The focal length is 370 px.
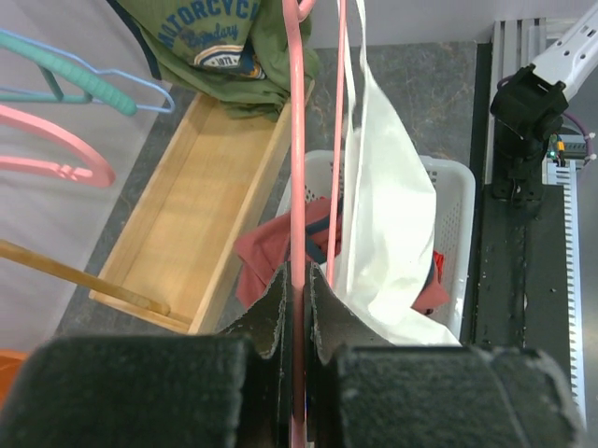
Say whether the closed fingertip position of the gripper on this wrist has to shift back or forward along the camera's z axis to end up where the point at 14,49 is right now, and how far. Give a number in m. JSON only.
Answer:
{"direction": "forward", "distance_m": 0.108}

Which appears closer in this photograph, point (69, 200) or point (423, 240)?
point (423, 240)

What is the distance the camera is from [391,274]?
0.394 m

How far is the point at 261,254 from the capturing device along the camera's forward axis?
1.583ft

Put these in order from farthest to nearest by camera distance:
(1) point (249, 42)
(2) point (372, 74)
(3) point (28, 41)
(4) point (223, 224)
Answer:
(2) point (372, 74) → (4) point (223, 224) → (1) point (249, 42) → (3) point (28, 41)

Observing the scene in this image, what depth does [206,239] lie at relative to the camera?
68.5 cm

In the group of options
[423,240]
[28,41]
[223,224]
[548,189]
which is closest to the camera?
[28,41]

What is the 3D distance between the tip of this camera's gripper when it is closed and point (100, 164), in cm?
19.6

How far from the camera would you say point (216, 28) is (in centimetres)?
58.3

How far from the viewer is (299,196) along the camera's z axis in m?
0.115

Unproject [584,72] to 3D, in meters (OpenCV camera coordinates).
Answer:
(0.356, -0.195, 0.460)

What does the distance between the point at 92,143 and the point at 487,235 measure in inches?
29.92

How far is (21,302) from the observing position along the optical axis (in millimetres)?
645

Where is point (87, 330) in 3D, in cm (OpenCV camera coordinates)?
(-40.3, 19.7, 67.4)

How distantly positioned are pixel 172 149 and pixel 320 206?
0.393 meters

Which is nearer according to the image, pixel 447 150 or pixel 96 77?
pixel 96 77

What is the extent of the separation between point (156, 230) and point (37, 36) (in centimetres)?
38.6

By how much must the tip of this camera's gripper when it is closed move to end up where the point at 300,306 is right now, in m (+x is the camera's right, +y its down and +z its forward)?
(0.001, 0.004, -0.048)

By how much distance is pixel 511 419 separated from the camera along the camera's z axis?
30 mm

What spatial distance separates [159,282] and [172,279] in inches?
1.05

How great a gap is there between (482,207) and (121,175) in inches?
28.94

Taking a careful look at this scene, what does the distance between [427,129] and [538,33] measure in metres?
0.296

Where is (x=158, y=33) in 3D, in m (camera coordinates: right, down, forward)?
(-0.244, -0.321, 0.606)

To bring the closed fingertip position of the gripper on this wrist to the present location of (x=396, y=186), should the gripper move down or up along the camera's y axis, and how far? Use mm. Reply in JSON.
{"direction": "up", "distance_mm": 58}

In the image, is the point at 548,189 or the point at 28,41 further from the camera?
the point at 548,189

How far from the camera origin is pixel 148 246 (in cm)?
71.2

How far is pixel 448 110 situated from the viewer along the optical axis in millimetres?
676
